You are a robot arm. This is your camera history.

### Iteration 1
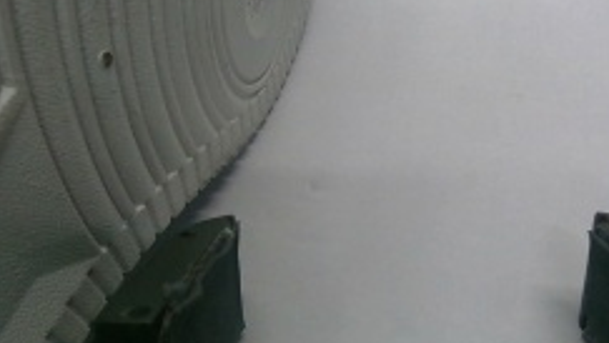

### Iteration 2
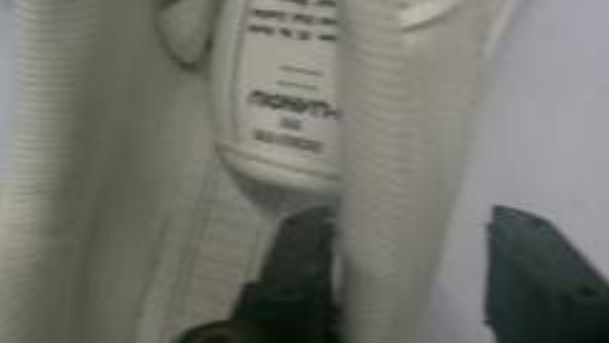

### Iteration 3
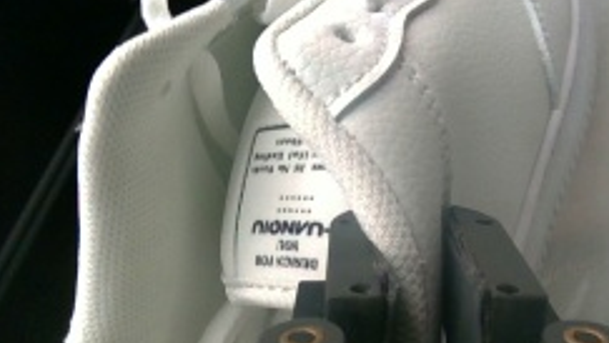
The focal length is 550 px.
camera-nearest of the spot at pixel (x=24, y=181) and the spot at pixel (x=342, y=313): The spot at pixel (x=342, y=313).
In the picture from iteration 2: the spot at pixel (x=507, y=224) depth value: 94 mm.
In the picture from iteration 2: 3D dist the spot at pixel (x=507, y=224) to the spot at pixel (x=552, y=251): 12 mm.
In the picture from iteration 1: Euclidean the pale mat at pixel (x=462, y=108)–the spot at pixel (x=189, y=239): 92 mm.
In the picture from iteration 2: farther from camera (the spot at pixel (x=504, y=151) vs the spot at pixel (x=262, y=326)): The spot at pixel (x=504, y=151).
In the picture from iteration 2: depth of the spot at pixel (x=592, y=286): 70 mm.
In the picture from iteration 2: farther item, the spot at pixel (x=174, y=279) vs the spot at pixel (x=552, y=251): The spot at pixel (x=174, y=279).
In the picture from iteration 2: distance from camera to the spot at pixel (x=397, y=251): 92 mm.
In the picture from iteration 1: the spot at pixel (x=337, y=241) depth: 125 mm.
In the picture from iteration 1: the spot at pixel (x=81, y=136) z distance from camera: 88 mm.
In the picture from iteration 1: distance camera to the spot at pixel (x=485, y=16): 177 mm.
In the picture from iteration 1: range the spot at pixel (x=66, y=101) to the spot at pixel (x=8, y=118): 10 mm.
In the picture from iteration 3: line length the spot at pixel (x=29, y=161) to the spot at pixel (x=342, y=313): 1312 mm.
